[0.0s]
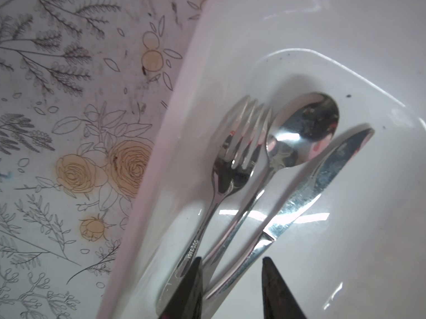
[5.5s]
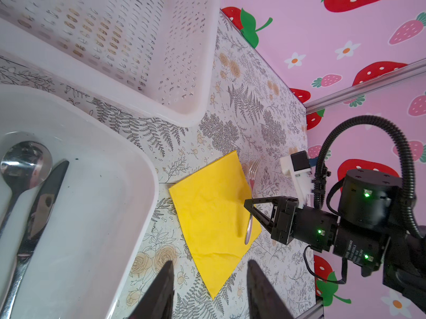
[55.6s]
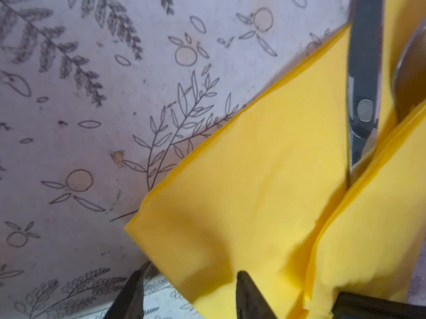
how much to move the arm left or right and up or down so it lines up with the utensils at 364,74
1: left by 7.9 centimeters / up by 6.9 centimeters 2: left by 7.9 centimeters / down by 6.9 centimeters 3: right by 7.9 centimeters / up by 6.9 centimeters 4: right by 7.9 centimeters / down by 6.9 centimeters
3
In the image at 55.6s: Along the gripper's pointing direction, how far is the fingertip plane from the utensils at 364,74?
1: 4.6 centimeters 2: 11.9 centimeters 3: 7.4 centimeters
1
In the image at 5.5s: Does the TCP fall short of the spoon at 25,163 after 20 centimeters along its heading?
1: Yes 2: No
2
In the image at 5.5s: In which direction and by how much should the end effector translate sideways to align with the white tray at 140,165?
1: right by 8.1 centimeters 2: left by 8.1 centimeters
2
